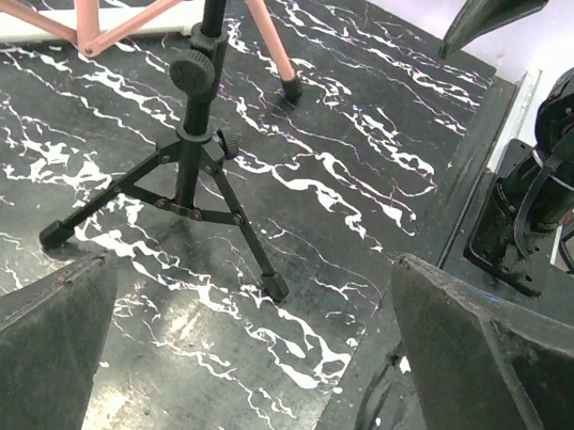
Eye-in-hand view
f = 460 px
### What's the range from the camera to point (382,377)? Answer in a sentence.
In camera coordinates, point (382,377) has a depth of 0.323 metres.

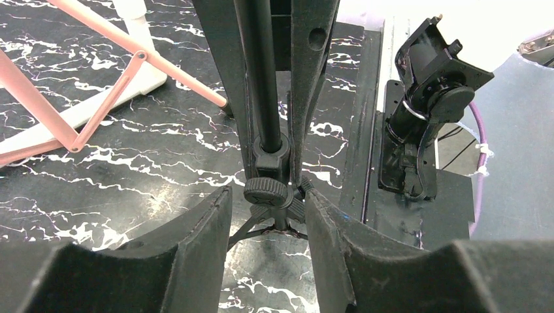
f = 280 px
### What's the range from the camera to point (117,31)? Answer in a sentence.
In camera coordinates, point (117,31) has a depth of 0.253 metres.

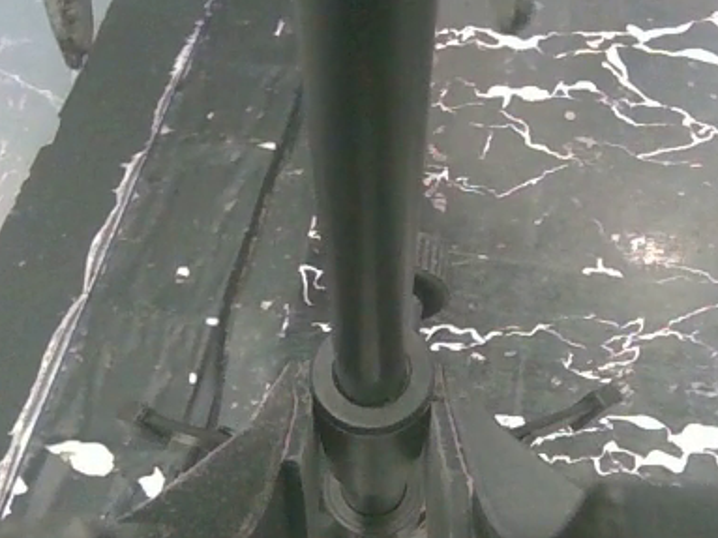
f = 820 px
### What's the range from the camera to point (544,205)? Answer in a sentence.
In camera coordinates, point (544,205) has a depth of 0.368 metres.

